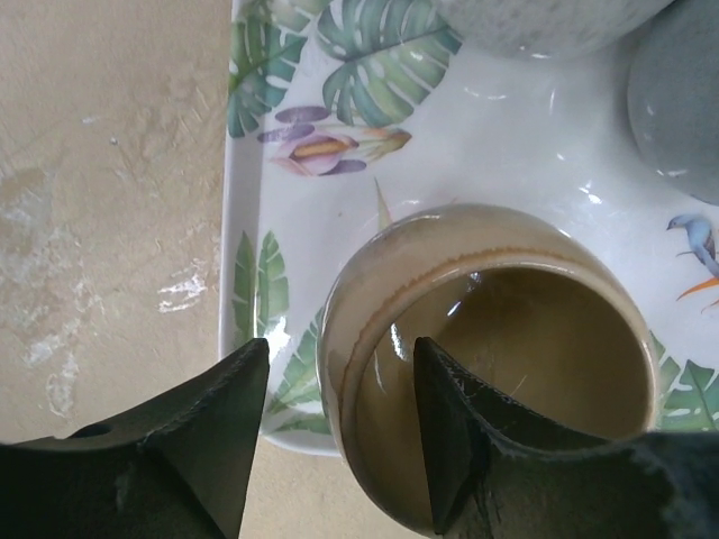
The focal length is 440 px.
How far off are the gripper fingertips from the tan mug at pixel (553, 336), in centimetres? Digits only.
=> 7.6
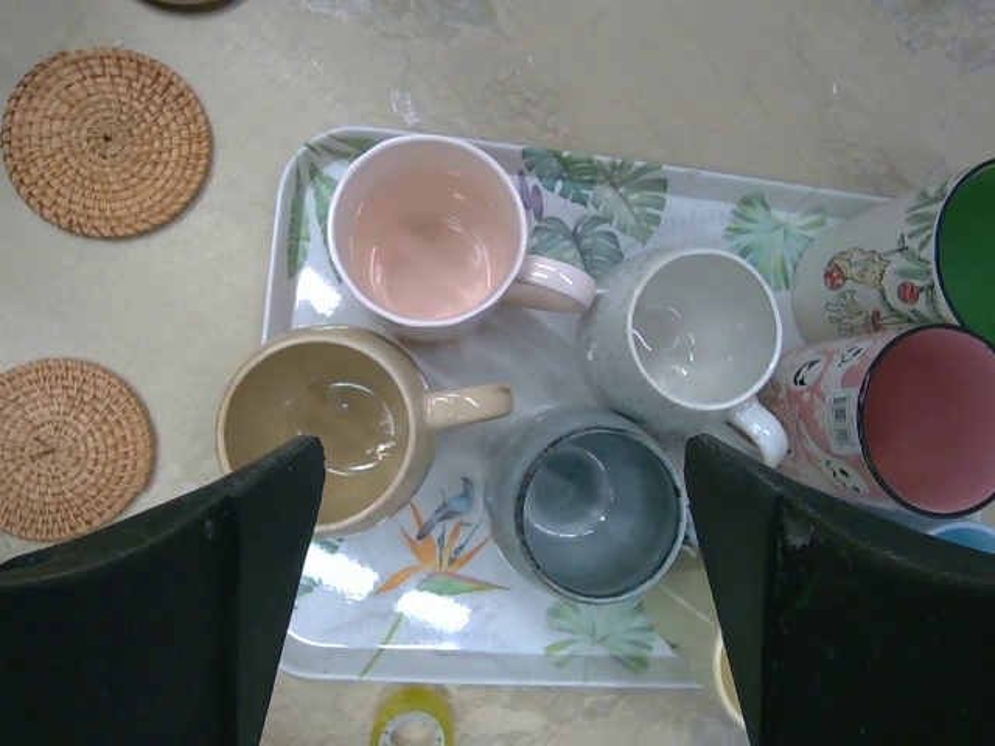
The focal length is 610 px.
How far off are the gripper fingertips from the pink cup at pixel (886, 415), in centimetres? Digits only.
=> 28.7
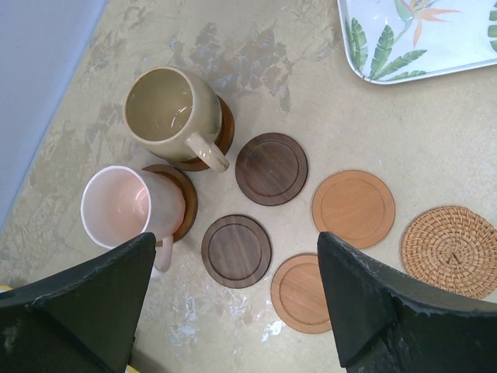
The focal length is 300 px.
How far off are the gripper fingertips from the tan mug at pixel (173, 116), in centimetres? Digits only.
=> 27.8
